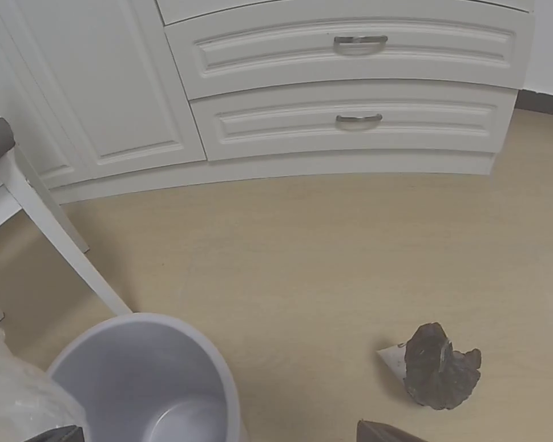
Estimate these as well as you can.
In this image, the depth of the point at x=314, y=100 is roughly 69.8 cm.
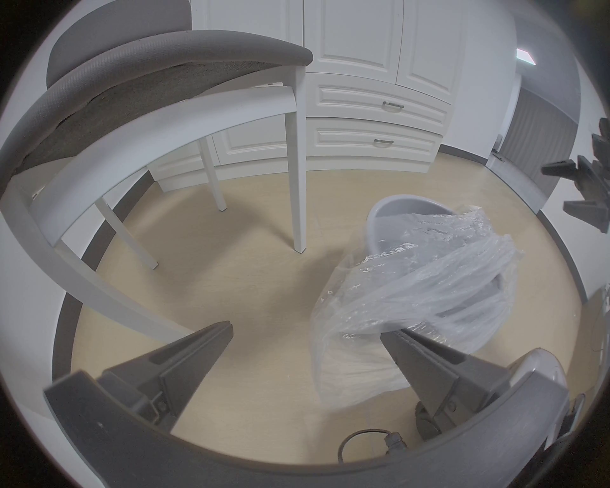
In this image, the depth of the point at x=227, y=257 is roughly 45.5 cm.
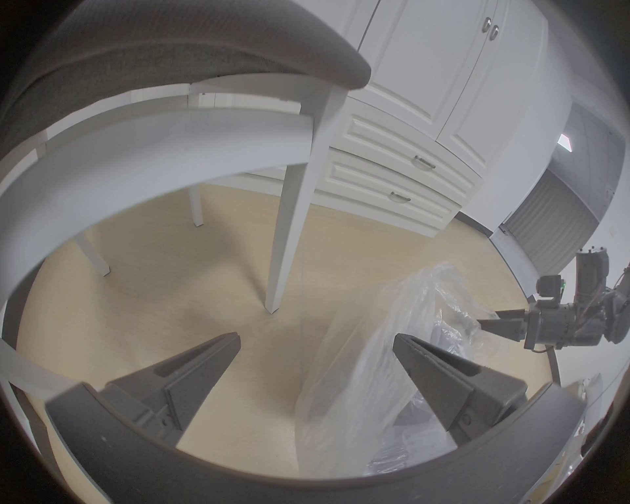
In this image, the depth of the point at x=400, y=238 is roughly 78.1 cm.
